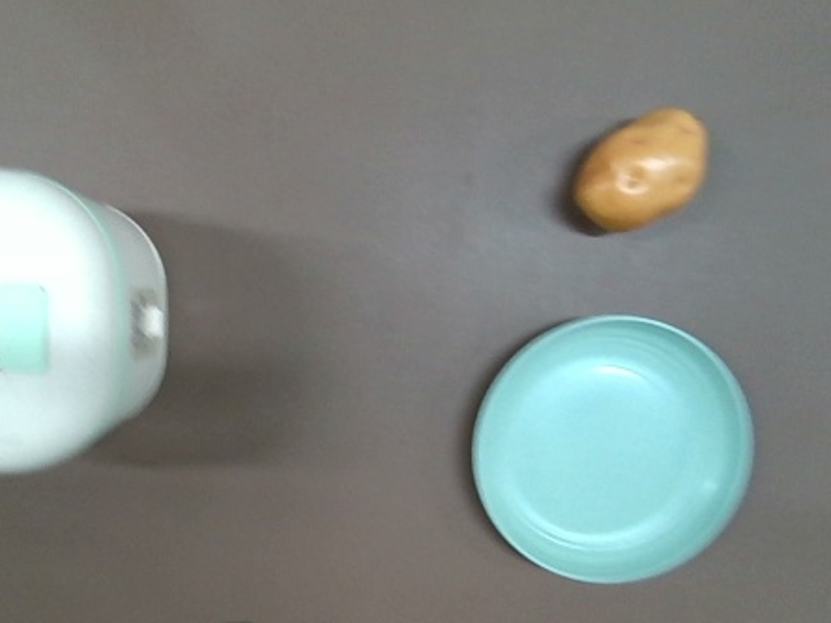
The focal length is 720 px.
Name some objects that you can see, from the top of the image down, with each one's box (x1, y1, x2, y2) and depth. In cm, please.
1. brown potato: [573, 107, 707, 232], 46.7 cm
2. turquoise plate: [474, 316, 752, 584], 53.8 cm

